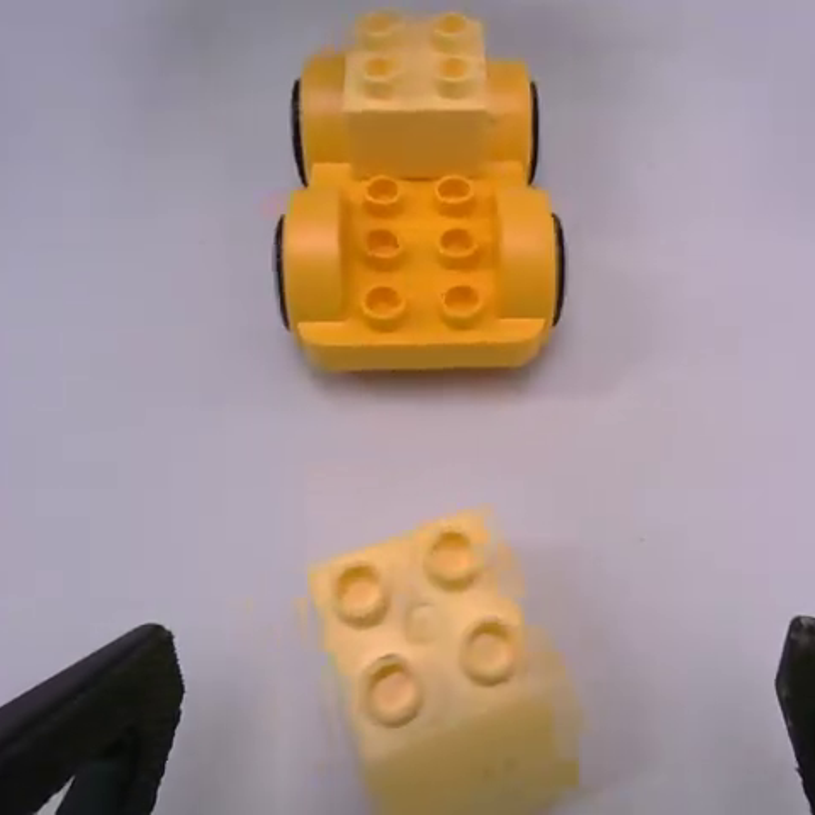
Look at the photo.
What's the hand-relative offset to the yellow brick at (416, 118)? Give it in inches. Roughly is fine. Reply in plain English.
1 inch left, 3 inches up and 3 inches forward to reach the yellow brick at (416, 118).
What about the loose yellow block at (454, 690), within 0.71 inches of the jaw tips? (Y/N)
Y
